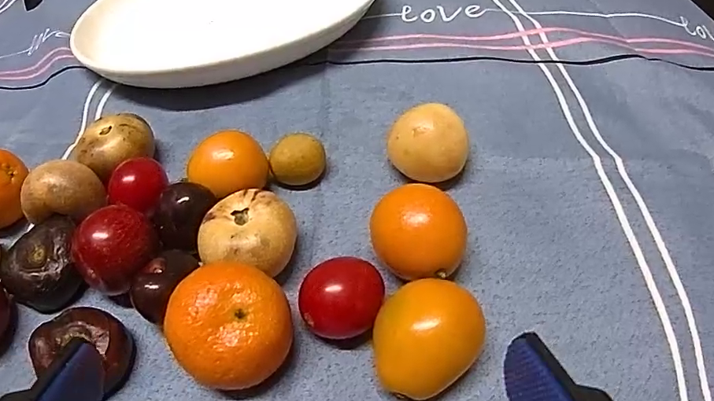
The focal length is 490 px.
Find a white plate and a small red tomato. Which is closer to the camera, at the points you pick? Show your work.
White plate: at (226, 13), depth ~ 38.4 cm
Small red tomato: at (344, 290), depth ~ 16.5 cm
Compare the depths: 16.5 < 38.4
Closer to the camera: small red tomato
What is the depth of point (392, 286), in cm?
19.1
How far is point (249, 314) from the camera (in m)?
0.152
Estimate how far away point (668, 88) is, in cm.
24.7
